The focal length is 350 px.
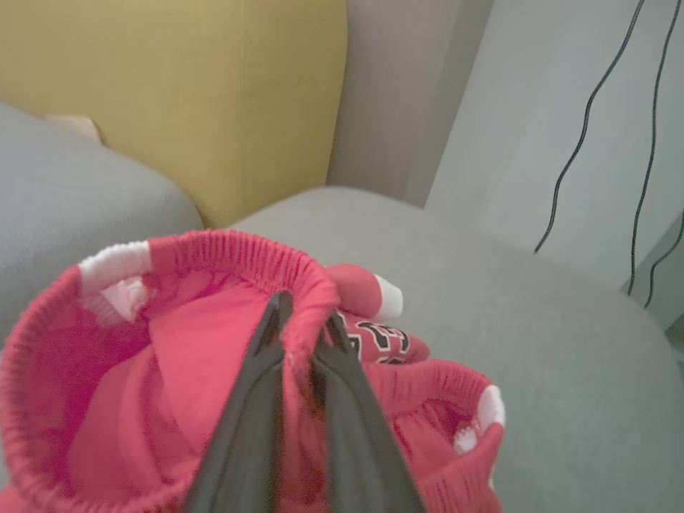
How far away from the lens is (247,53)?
49.1cm

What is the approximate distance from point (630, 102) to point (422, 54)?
0.381m

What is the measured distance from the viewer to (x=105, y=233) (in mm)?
449

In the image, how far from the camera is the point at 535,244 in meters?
0.849

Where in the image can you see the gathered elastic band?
(241, 249)

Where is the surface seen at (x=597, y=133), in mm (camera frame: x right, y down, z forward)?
(482, -233, 715)

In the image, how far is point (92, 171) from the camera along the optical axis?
55.5 centimetres

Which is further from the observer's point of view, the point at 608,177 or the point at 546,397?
the point at 608,177

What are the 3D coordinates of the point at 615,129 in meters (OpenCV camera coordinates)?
(0.504, -0.236, 0.700)

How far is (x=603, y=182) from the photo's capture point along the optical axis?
73.9 cm

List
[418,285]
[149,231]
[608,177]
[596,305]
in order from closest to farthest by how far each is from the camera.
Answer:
[418,285], [596,305], [149,231], [608,177]

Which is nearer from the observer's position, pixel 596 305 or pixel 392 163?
pixel 596 305

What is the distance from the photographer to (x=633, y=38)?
62.7 cm

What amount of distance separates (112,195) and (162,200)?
3.04 inches

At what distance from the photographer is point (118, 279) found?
10.3 centimetres

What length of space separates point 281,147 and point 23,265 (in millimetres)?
430

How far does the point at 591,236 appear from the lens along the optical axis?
79.0 centimetres

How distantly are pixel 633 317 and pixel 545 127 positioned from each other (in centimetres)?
46.5
